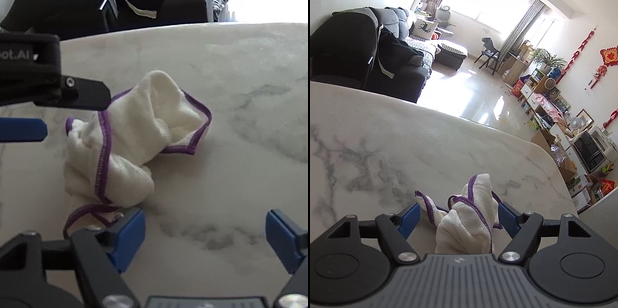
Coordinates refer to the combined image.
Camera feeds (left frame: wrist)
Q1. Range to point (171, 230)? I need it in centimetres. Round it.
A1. about 20 cm

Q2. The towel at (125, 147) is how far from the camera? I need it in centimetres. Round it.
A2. about 21 cm

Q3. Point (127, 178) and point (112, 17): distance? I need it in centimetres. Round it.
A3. about 87 cm

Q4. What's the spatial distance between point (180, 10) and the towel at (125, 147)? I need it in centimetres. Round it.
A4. about 98 cm

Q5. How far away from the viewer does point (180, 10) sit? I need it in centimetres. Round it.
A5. about 103 cm

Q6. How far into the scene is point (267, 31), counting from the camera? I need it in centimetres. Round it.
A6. about 35 cm

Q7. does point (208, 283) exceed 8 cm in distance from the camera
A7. yes

